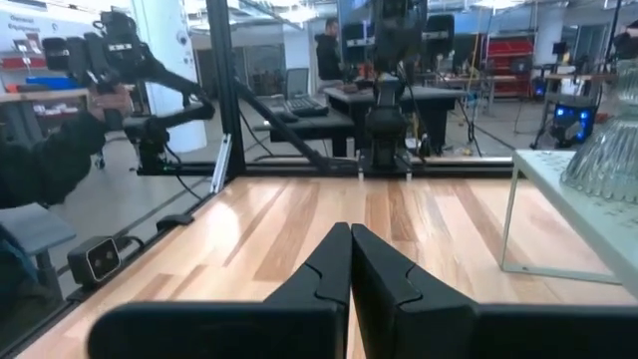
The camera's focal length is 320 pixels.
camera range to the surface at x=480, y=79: 413.9 centimeters.
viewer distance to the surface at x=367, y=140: 76.2 centimeters.
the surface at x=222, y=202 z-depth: 64.7 centimeters.
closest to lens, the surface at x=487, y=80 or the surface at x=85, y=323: The surface at x=85, y=323.
